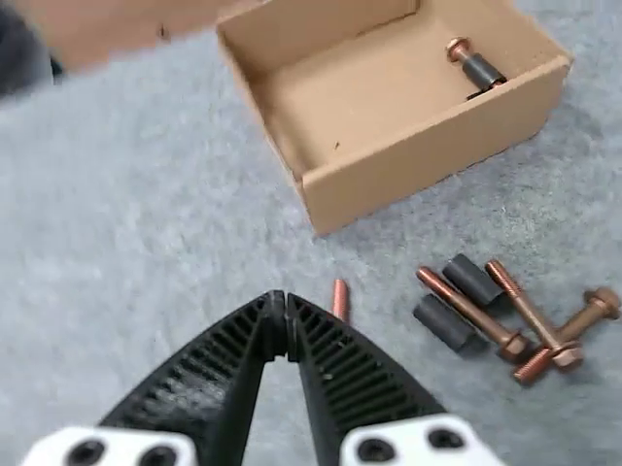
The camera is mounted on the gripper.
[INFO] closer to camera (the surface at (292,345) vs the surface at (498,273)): the surface at (292,345)
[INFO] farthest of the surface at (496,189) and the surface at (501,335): the surface at (496,189)
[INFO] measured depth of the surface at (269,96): 359 mm
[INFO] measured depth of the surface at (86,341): 313 mm
